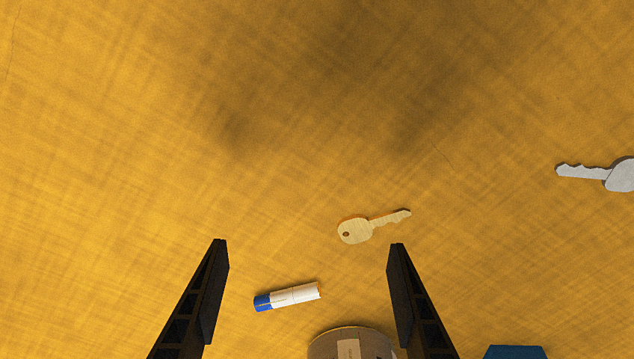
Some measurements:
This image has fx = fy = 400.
### right of the claw: the spot at column 552, row 120? Yes or no?
yes

### Tell me whether the key at column 608, row 176 is left or right of the end effector.
right

### The battery, left or right of the fingertips, and how much? Use millimetres.
left by 15 mm

### Where's the key at column 365, row 225 relative to the claw, left or right?
right

### Report fingertip-to-spot at column 16, row 123 range. Use millimetres.
about 154 mm

